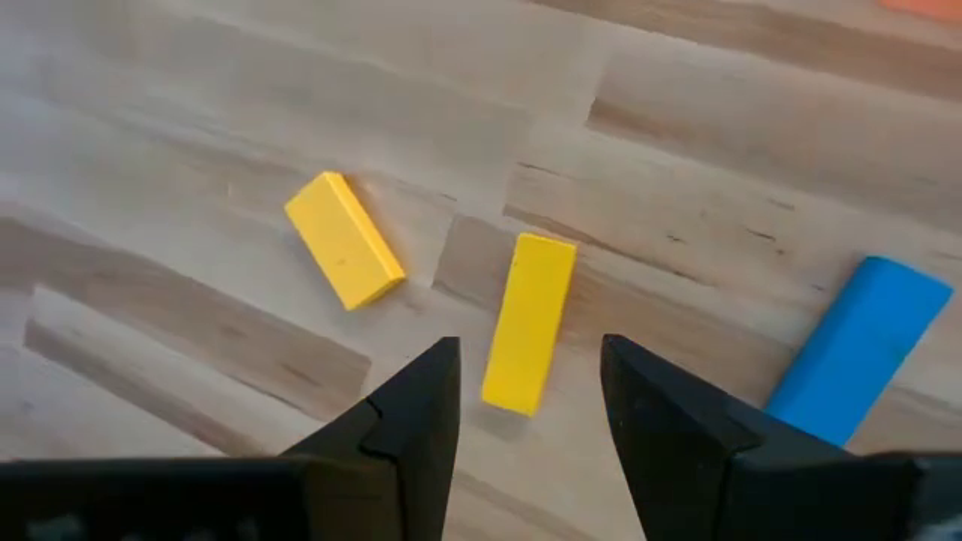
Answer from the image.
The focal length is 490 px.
<question>Which way to the yellow block at pixel column 349, row 248 from the tool tip, left or right?</question>
<answer>To bring the tool in line with the yellow block at pixel column 349, row 248, nudge it left.</answer>
<question>Tell me how far the end effector's fingertips are from the small blue block at pixel column 890, row 301. Report lengths in mm.</question>
<answer>The distance from the fingertips to the small blue block at pixel column 890, row 301 is 146mm.</answer>
<question>What's the approach-axis offset to the yellow block at pixel column 349, row 248 from the fingertips? Report lengths in mm.</question>
<answer>The forward distance from the fingertips along the gripper's axis to the yellow block at pixel column 349, row 248 is 119mm.</answer>
